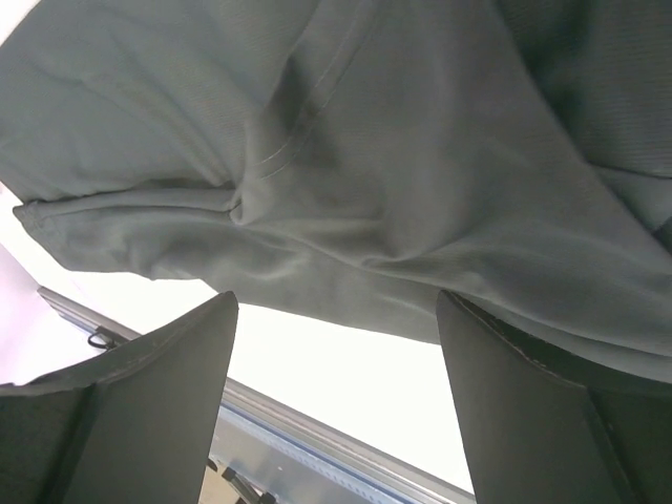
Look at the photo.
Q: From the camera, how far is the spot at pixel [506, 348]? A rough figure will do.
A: Roughly 4 inches.
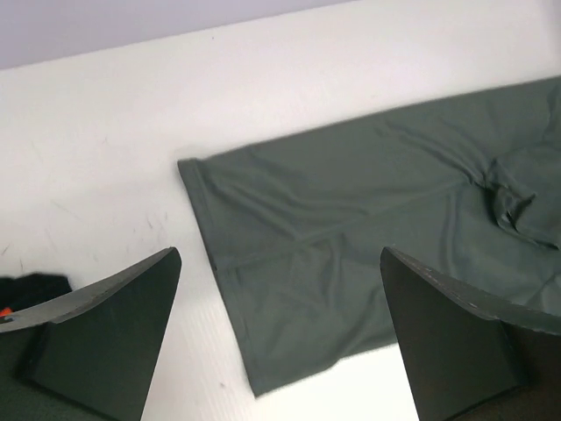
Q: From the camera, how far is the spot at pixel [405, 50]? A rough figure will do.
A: Roughly 19 inches.
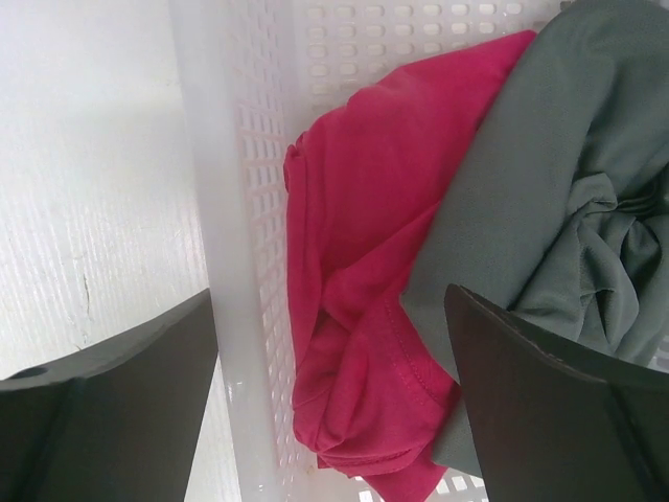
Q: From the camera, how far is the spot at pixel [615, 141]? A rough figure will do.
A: Roughly 7 inches.
